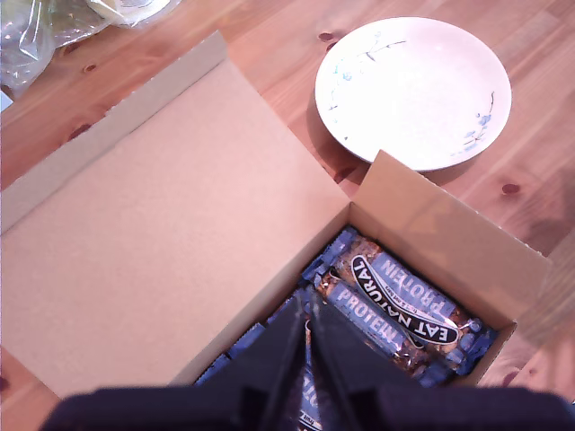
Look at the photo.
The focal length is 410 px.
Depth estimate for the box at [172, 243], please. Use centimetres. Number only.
27.1
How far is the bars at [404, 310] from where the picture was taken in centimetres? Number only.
29.9
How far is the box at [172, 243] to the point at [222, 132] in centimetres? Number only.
8.5
